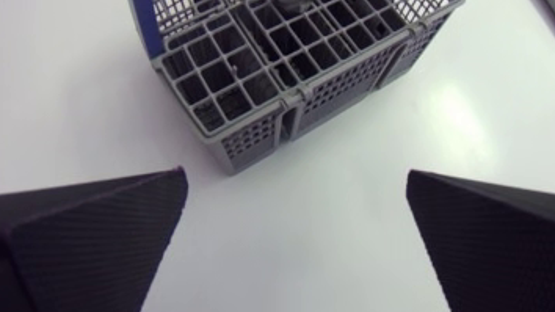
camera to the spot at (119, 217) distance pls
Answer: Approx. 7.3cm
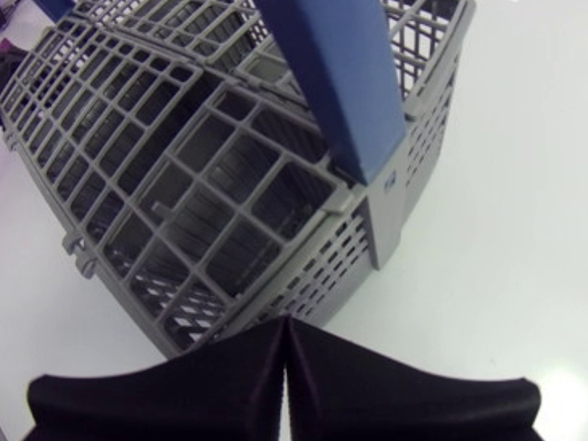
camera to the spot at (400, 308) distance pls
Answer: Approx. 18.6cm
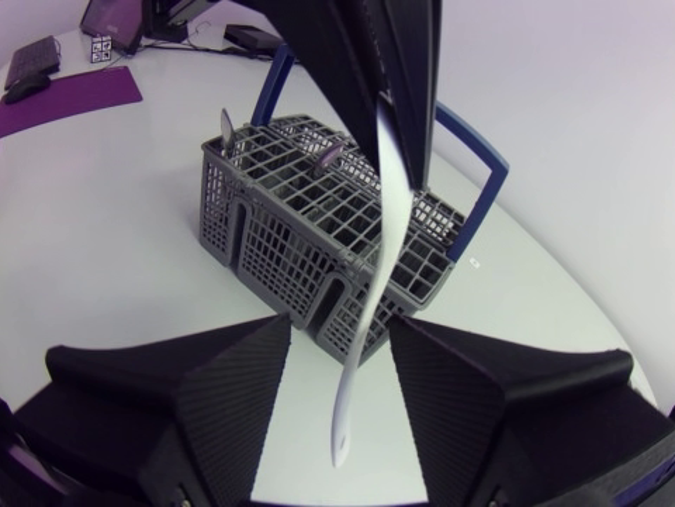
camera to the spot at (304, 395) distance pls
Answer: Approx. 25.4cm
